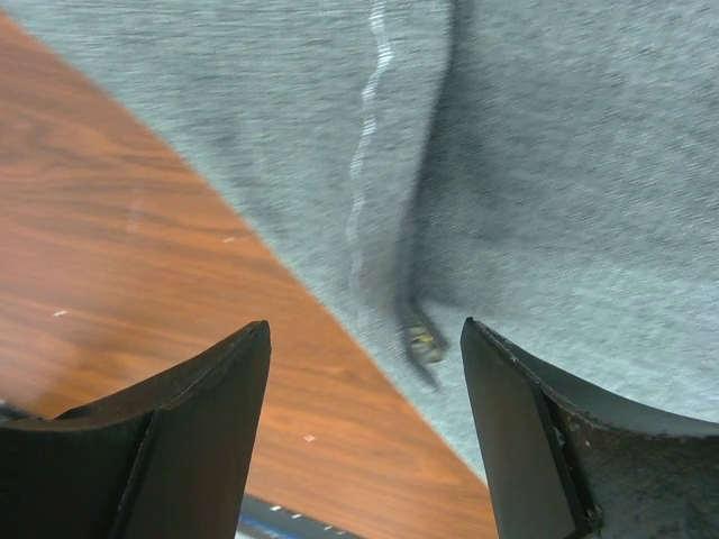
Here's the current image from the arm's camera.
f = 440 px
Query: Which is closest to the camera between the cloth at (563, 168) and the small tag at (425, 341)?
Options: the cloth | the small tag
Result: the cloth
Query: At what distance from the camera does point (673, 26) appear?
Options: 0.025m | 0.112m | 0.053m | 0.012m
Result: 0.112m
Query: Would you say point (173, 42) is behind point (621, 32), depth-wise, from the camera's view?
Options: Yes | No
Result: Yes
